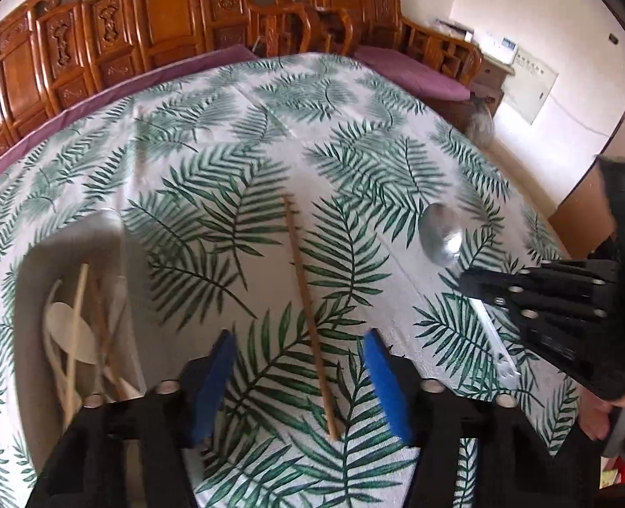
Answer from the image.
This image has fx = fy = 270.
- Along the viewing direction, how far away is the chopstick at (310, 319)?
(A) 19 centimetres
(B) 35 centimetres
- (A)
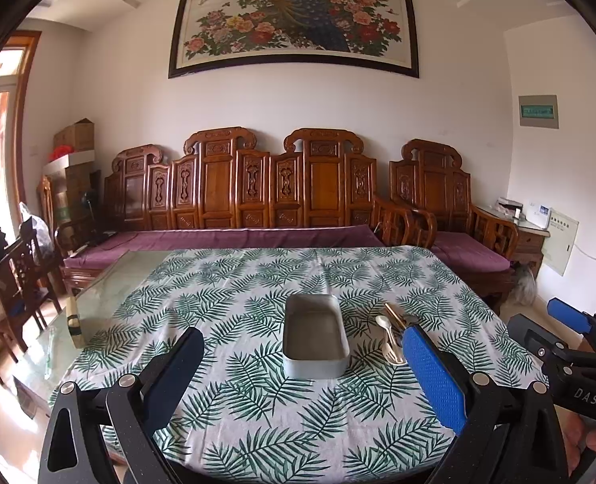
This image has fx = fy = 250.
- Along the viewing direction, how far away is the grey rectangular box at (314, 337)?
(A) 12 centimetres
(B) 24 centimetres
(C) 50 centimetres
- (C)
